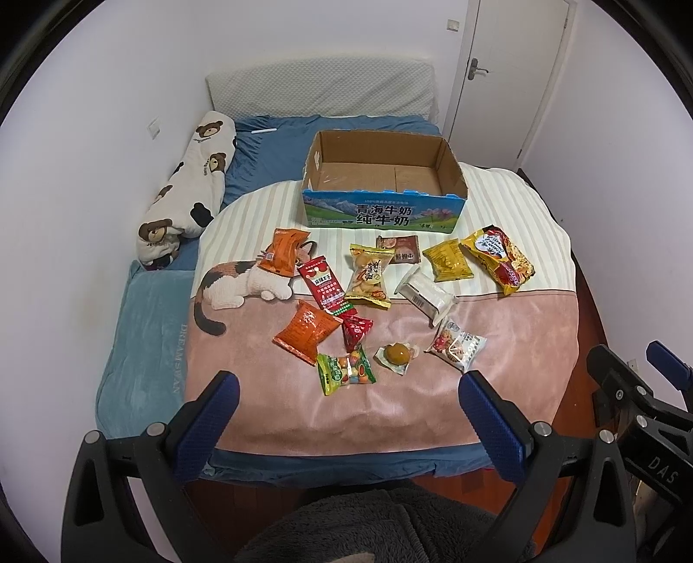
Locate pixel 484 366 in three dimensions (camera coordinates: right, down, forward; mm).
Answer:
(261, 136, 450)

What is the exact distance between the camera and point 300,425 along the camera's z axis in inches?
16.63

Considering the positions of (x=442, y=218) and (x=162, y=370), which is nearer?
(x=442, y=218)

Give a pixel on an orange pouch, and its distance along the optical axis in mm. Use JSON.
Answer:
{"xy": [305, 331], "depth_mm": 452}

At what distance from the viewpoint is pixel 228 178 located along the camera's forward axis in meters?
1.176

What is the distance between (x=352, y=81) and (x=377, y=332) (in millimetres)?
1664

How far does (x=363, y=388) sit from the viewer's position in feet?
1.479

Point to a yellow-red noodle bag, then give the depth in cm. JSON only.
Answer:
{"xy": [498, 259], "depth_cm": 49.4}

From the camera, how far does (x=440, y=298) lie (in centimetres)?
48.9

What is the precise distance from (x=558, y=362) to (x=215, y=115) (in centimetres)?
193.7

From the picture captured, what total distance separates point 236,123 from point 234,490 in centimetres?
211.8

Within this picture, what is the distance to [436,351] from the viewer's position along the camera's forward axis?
1.517 ft

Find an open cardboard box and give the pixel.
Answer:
[383, 190]

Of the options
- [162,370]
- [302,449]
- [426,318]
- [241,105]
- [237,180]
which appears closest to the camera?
[302,449]

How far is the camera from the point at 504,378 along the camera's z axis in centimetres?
43.8

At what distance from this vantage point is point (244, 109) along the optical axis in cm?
138.2

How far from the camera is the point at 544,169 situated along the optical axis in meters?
1.661

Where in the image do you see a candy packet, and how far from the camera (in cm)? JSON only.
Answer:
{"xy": [345, 371], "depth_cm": 45.6}

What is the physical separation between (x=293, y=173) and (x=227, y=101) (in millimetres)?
897

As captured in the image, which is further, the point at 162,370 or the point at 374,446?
the point at 162,370

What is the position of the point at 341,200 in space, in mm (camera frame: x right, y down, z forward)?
(-13, -185, 495)
